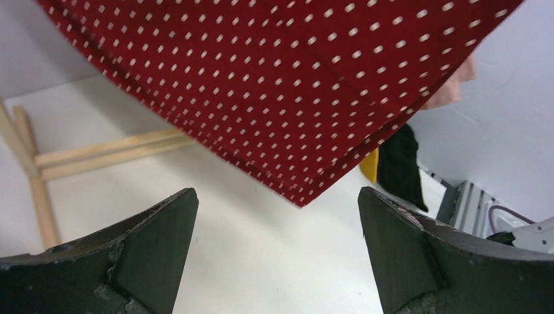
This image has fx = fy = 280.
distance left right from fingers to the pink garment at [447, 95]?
20.9 cm right.
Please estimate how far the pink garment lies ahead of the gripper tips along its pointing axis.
About 20.0 cm.
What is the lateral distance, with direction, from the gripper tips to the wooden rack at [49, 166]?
32.3 cm left.
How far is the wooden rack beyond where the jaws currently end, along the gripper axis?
About 16.2 cm.
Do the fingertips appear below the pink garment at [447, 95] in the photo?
Yes.
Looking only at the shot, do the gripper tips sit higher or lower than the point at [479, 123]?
Lower.
